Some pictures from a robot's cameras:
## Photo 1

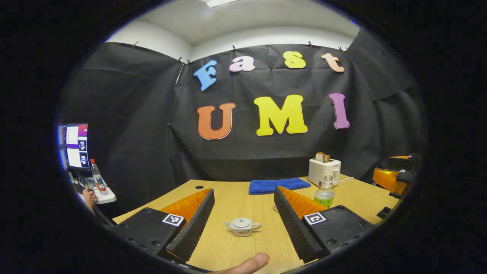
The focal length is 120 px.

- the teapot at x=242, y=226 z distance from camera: 23.8 centimeters
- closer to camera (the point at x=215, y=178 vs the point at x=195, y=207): The point at x=195, y=207
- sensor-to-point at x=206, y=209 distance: 10.4 centimeters
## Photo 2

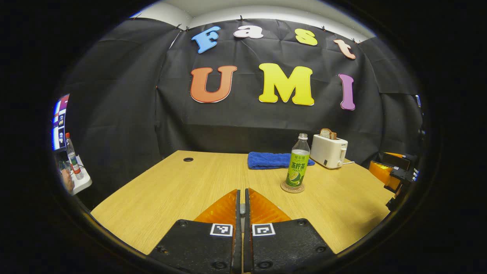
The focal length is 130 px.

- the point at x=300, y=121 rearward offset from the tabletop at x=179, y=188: 35.1 centimeters
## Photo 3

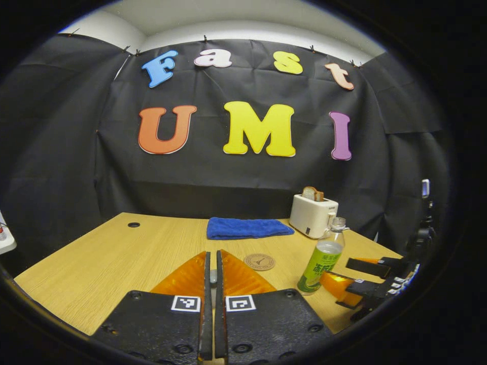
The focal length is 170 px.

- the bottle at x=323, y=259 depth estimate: 24.0 centimeters
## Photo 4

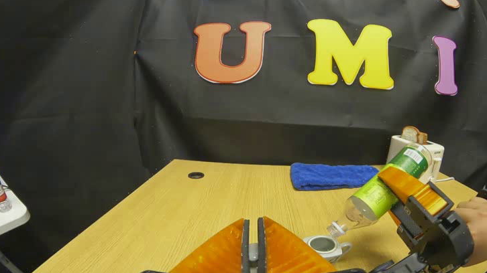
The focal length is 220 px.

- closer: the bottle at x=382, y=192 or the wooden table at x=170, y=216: The bottle
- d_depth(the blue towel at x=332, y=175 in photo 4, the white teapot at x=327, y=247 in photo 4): 35.9 centimeters
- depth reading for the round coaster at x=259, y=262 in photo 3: 41.1 centimeters
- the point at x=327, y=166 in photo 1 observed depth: 48.3 centimeters
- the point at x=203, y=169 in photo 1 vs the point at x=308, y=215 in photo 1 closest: The point at x=308, y=215 in photo 1
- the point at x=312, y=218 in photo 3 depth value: 57.2 centimeters
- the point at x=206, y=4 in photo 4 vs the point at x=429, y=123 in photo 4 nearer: The point at x=429, y=123 in photo 4
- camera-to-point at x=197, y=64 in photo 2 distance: 72.1 centimeters
